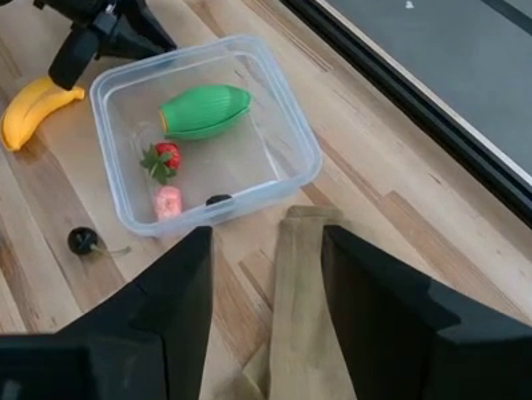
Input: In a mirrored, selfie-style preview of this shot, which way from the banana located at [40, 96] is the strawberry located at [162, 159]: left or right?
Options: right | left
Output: left
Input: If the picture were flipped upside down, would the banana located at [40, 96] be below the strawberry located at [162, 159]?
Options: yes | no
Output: yes
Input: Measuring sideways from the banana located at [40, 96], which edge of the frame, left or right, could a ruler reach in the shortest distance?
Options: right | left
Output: left
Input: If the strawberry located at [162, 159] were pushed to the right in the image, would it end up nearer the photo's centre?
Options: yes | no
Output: yes
